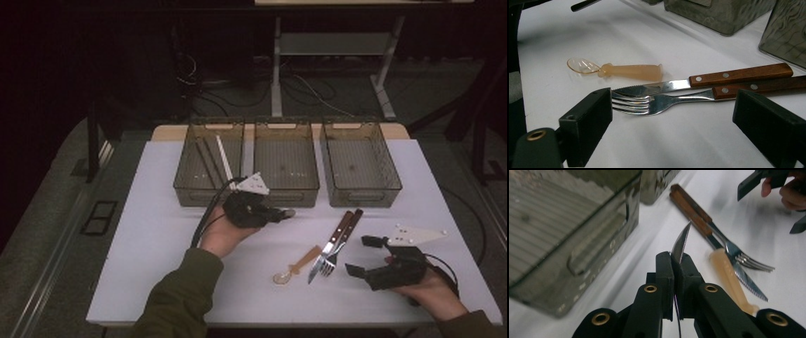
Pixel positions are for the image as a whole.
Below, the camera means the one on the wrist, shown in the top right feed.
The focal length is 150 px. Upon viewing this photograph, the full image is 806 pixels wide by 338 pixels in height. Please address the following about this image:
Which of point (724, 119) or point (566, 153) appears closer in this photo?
point (566, 153)

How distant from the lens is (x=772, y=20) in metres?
0.16

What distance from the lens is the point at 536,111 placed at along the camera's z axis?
6.94 inches

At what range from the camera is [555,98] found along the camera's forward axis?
186mm

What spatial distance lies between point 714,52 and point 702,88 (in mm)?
62

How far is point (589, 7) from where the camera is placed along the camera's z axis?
0.37m

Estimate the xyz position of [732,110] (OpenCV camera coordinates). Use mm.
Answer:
(69, 24, 140)

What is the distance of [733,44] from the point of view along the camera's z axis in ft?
0.65

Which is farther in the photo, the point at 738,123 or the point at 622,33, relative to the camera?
the point at 622,33

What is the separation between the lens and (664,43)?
0.22 m

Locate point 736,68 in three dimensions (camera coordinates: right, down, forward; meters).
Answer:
(0.089, -0.018, 0.172)

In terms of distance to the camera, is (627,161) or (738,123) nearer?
(738,123)

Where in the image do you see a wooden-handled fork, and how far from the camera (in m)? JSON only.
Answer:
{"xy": [649, 103], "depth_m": 0.157}

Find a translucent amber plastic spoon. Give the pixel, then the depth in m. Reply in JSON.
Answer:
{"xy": [624, 70], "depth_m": 0.184}

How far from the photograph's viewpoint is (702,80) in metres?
0.16

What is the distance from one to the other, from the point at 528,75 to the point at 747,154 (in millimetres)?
292

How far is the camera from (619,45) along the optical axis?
0.784 feet

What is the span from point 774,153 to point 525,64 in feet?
1.08

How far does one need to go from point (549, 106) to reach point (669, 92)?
0.14 meters
